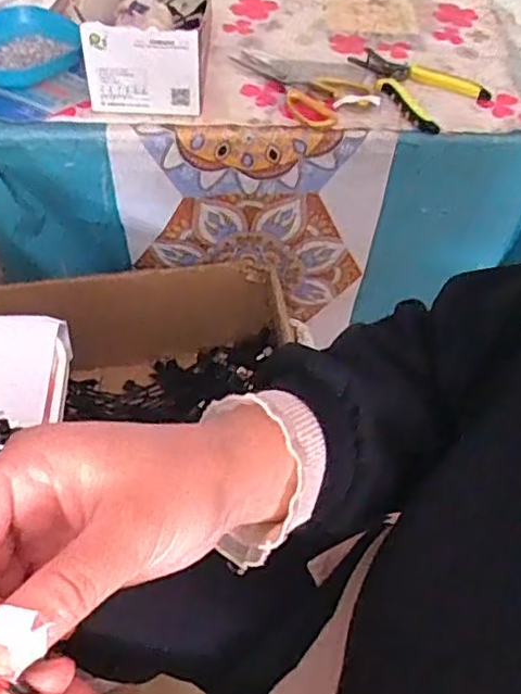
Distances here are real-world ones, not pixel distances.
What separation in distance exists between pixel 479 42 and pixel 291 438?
79.9 cm

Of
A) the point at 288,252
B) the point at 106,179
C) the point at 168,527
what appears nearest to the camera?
the point at 168,527

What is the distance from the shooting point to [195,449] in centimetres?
25.3

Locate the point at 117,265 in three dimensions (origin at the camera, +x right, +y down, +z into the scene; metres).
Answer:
(-0.197, -0.111, 0.909)

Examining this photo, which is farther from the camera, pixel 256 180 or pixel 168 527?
pixel 256 180

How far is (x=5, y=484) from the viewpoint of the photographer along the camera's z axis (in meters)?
0.22

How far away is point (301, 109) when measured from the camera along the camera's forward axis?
29.53 inches

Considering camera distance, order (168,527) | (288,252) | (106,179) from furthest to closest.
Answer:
1. (288,252)
2. (106,179)
3. (168,527)

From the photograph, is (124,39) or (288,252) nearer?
(124,39)

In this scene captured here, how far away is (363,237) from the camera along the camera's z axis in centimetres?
86.5

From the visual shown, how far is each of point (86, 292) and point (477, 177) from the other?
514 millimetres

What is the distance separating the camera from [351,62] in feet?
2.71

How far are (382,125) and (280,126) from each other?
11.5 cm

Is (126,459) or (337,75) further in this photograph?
(337,75)

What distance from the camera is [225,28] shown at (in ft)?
2.83

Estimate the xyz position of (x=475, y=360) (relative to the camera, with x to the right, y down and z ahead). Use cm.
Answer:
(11.1, 0.7, 34.2)

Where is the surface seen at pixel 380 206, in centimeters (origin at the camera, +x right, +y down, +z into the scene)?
(14.9, -17.3, 83.4)

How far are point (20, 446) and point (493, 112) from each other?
0.73 meters

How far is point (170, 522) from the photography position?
228 millimetres

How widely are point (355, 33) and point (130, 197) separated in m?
0.37

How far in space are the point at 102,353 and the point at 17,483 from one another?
2.457ft

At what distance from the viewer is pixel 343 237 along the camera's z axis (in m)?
0.86

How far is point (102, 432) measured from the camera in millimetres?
241
